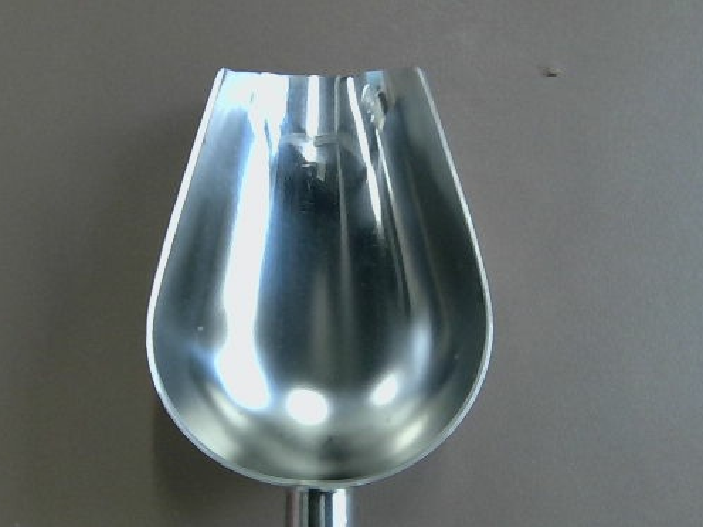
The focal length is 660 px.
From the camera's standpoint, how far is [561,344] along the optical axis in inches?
8.88

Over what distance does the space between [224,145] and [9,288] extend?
94 millimetres

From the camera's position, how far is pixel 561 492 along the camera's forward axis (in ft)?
0.705

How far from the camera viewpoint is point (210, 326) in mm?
199

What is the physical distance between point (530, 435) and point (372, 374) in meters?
0.061

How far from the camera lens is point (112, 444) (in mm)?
218

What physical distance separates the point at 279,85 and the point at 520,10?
9.6cm

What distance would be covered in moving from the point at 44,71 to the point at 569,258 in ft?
0.675

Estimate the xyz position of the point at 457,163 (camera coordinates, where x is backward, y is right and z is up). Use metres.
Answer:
(-0.240, 0.038, 0.036)

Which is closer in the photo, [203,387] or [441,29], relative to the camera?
[203,387]

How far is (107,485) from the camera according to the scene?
8.46 inches

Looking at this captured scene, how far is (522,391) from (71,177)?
0.178 meters

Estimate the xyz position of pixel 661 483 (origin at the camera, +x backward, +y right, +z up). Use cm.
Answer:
(-21.6, 10.2, -7.2)

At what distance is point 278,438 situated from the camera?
18.6 centimetres

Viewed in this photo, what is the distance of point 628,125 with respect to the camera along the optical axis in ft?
0.796

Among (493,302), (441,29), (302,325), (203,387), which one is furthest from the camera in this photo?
(441,29)

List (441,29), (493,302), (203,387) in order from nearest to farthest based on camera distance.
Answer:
(203,387), (493,302), (441,29)

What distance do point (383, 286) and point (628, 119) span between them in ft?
0.370

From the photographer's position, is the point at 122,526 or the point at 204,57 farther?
the point at 204,57

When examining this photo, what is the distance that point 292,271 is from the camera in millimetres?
214

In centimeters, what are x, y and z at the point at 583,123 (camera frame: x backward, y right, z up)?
(-24.3, 8.4, 5.0)

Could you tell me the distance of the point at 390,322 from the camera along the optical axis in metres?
0.206
